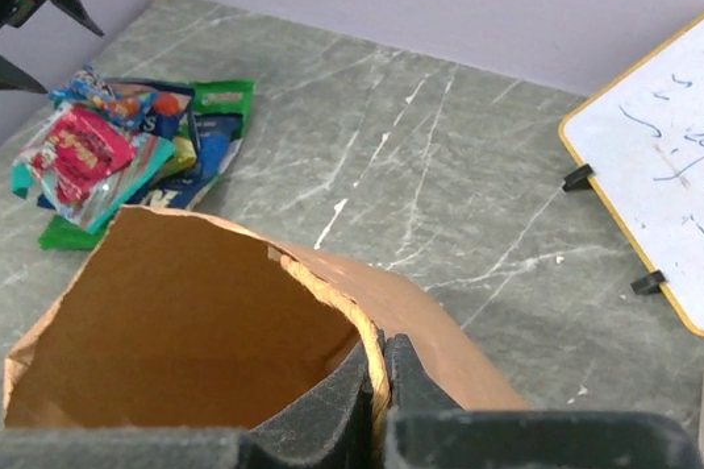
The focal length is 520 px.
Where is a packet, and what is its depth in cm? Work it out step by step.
Location: (88, 165)
Opposite edges: (33, 137), (136, 190)
Span in pixels = √((136 - 33)² + (190 - 137)²) = 116 px
Actual span ≈ 12.2 cm
Depth = focal length × actual span / span in pixels = 520 × 12.2 / 116 = 54.7 cm
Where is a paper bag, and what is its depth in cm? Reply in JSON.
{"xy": [194, 322], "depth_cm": 33.4}
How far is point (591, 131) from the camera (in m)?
0.593
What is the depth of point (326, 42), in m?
0.769
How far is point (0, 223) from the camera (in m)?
0.650
